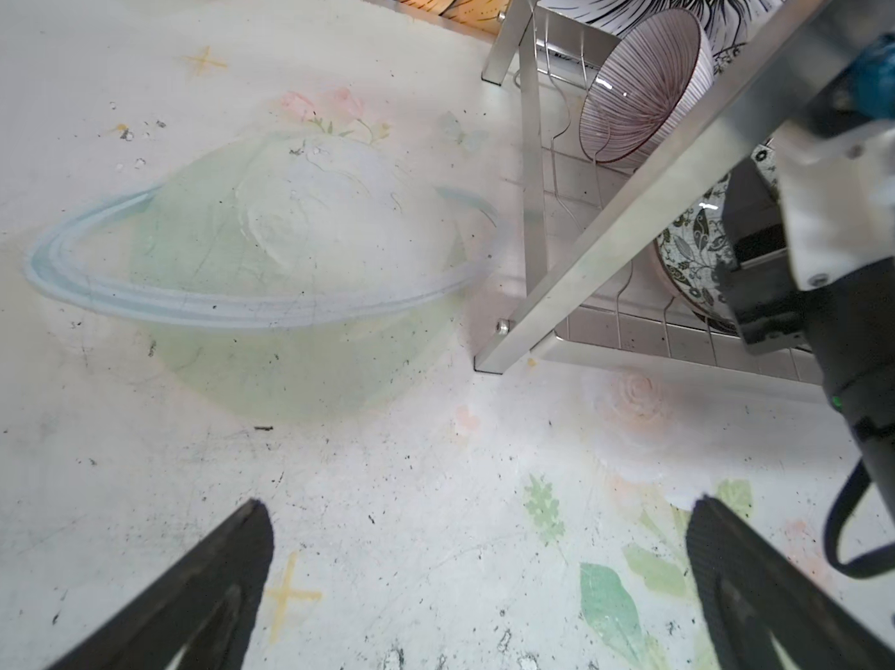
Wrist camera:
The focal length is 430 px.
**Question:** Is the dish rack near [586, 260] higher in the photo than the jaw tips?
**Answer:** Yes

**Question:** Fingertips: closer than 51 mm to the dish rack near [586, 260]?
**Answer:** No

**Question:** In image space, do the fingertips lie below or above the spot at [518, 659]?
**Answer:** Above

